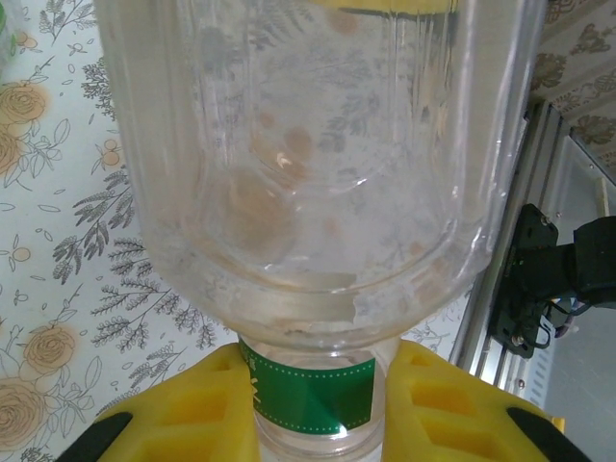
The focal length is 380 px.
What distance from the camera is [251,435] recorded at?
0.219 ft

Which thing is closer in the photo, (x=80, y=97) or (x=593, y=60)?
(x=80, y=97)

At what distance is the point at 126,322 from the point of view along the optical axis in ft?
0.87

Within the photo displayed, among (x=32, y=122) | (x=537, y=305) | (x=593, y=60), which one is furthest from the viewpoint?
(x=593, y=60)

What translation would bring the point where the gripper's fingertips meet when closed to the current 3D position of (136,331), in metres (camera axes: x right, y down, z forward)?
(-0.127, 0.037, 0.174)

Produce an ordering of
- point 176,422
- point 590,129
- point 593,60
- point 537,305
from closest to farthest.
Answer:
point 176,422 → point 537,305 → point 593,60 → point 590,129

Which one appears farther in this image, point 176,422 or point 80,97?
point 80,97

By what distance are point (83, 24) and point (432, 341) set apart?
1.400 feet

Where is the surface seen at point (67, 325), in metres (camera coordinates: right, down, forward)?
(-0.163, 0.063, 0.249)

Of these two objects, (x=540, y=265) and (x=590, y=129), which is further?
(x=590, y=129)

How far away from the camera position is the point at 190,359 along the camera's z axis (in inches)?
11.01

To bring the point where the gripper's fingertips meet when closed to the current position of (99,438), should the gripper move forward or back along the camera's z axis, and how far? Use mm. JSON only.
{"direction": "back", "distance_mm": 36}

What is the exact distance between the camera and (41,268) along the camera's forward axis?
0.25m

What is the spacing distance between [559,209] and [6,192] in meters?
0.65

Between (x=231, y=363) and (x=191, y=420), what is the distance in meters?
0.01

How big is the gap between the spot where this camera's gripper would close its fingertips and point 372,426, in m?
0.02

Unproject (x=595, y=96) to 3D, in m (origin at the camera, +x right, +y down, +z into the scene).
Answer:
(0.433, -0.205, 0.565)

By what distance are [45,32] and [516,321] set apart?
0.54 meters

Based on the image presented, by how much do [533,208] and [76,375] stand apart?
0.54m

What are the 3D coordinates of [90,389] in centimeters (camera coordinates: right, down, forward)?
(-14.7, 10.5, 24.8)

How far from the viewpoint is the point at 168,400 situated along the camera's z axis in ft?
0.23

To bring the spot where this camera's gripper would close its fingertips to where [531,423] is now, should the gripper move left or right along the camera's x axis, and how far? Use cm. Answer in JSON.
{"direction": "right", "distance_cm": 3.3}

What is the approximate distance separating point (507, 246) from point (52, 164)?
48.5 centimetres

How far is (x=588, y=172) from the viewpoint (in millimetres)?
616

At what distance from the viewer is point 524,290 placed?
0.46 metres

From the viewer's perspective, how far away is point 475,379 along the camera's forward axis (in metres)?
0.07

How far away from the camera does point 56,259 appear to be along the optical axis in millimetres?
254
